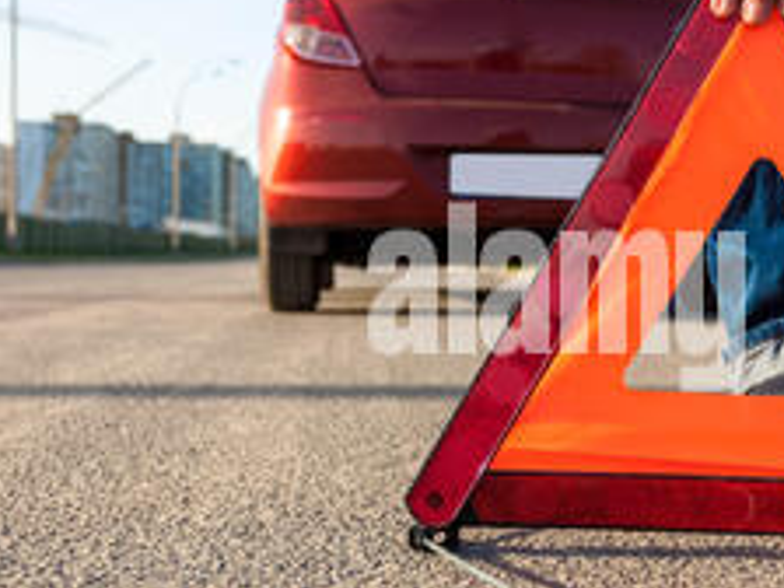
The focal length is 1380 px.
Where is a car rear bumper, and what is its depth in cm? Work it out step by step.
Location: (414, 159)
Edge pixels: (264, 173), (610, 138)
Span in the image = sqrt((610 - 264)^2 + (173 - 138)^2) = 348 px
True span ≈ 116.0 cm
Depth = focal length * true span / span in the image = 1380 * 116.0 / 348 = 460.0 cm
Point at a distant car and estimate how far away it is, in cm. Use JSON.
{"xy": [456, 68], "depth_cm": 461.0}
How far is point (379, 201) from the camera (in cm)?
463.7
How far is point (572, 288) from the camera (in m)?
2.25
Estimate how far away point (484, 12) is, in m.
4.63
